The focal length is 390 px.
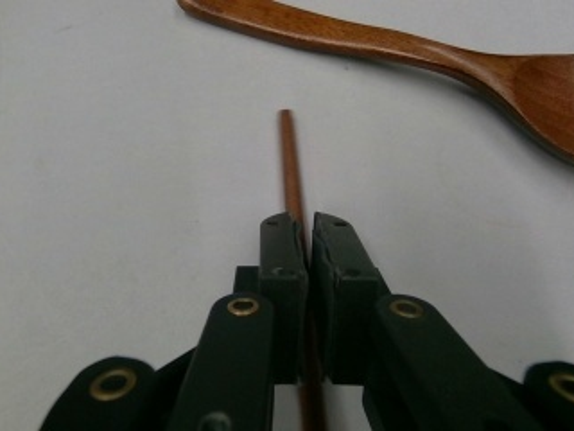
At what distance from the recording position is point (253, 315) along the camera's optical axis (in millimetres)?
65

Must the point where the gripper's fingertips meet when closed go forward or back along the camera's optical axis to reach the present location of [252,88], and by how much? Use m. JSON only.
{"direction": "forward", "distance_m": 0.020}

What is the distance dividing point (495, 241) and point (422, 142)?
37 mm

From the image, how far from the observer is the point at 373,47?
130mm

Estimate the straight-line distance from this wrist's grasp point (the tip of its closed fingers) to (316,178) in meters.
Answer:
0.02

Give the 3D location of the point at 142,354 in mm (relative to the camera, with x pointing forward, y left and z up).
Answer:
(102, 39, -37)

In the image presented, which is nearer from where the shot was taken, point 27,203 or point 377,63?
point 27,203

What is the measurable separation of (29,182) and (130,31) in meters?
0.07

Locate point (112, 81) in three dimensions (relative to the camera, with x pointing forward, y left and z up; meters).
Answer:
(0.133, 0.062, 0.047)

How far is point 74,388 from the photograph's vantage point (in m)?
0.05

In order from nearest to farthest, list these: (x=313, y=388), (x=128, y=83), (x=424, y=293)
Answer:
(x=313, y=388) → (x=424, y=293) → (x=128, y=83)

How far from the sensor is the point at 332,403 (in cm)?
8.3

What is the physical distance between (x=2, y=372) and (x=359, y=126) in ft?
0.41

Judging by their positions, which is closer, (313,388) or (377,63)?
(313,388)

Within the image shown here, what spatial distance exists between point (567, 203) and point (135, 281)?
5.09 inches

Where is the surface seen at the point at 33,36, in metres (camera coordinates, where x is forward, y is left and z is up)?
(0.140, 0.095, 0.067)

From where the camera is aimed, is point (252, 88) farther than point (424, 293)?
Yes

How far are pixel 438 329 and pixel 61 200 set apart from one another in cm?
11.1

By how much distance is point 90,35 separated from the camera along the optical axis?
0.14m

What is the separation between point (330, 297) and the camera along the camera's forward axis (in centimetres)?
7.3

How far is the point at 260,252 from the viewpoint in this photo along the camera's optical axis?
8.1cm

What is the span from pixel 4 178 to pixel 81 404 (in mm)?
102

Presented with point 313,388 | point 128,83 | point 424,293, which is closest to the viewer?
point 313,388

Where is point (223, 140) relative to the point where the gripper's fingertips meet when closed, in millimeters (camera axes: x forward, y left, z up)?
(13, 23, 31)

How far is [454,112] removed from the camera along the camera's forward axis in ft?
0.43

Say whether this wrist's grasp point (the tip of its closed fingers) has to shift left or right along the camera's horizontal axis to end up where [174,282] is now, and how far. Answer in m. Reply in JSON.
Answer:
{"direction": "left", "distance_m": 0.034}

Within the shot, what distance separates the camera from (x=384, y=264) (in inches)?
4.43
